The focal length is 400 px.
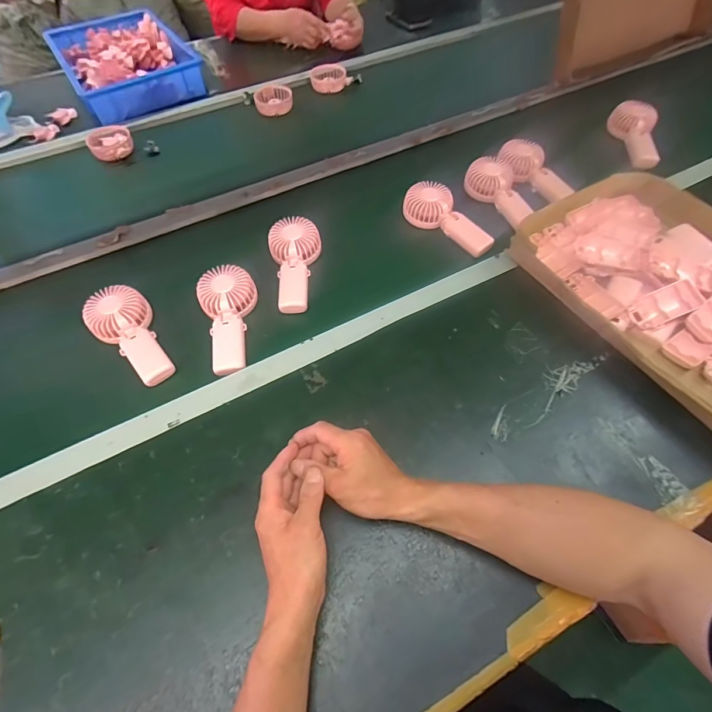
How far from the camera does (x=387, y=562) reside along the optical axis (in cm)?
42.0

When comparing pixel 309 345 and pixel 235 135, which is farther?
pixel 235 135

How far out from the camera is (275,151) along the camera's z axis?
3.130 feet

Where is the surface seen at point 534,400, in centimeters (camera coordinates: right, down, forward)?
(23.2, 5.8, 51.8)

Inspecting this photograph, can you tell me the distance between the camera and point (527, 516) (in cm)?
37.8

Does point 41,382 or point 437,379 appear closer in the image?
point 437,379

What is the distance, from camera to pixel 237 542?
0.436 meters

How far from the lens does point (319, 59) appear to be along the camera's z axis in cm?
114.0

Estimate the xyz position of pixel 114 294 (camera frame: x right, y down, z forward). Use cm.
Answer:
(-36.2, -9.2, 59.6)

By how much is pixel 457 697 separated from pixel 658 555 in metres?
0.219

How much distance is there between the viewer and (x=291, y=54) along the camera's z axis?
115.6 cm

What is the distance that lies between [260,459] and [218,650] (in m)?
0.188

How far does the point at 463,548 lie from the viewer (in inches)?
16.65

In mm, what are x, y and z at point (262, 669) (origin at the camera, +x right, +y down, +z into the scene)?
(-77, 256, 325)

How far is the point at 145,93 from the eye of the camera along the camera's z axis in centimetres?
94.8

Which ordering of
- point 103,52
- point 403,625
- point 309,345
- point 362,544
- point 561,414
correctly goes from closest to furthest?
point 403,625
point 362,544
point 561,414
point 309,345
point 103,52

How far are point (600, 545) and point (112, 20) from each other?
1627 mm

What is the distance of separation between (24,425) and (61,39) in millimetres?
1074

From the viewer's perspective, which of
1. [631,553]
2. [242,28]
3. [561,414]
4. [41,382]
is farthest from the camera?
[242,28]

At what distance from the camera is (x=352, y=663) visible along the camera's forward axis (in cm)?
37.6

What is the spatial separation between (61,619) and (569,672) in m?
1.091

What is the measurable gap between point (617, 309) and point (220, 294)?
0.582 metres

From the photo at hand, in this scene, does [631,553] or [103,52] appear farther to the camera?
[103,52]
